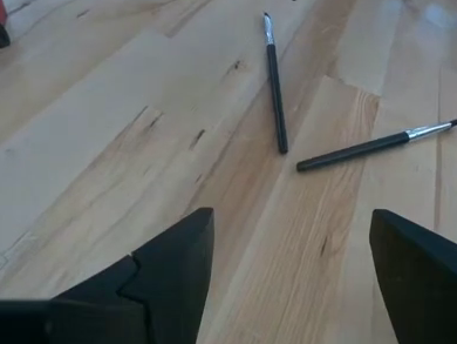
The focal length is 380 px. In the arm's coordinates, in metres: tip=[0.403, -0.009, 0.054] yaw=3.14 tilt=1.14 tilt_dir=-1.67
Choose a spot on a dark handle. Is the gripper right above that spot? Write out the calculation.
Dark handle: pixel (282, 141)
Going straight down, the gripper lands at: (253, 314)
Error right in the picture ≈ 0.015 m
Error up in the picture ≈ 0.099 m
Picture right, in the arm's axes = (cos(yaw), sin(yaw)) = (cos(3.14), sin(3.14)) = (-1.000, 0.002)
Picture up, in the arm's axes = (-sin(yaw), cos(yaw)) = (-0.002, -1.000)
Move = error right × picture right + error up × picture up = 0.015 × (-1.000, 0.002) + 0.099 × (-0.002, -1.000) = (-0.015, -0.099) m
New position = tip + move = (0.403, -0.009) + (-0.015, -0.099) = (0.388, -0.108) m
Distance to move = √((-0.015)² + (-0.099)²) = 0.100 m
Lined up (within 0.02 m)? 0.100 ≥ 0.02, so no
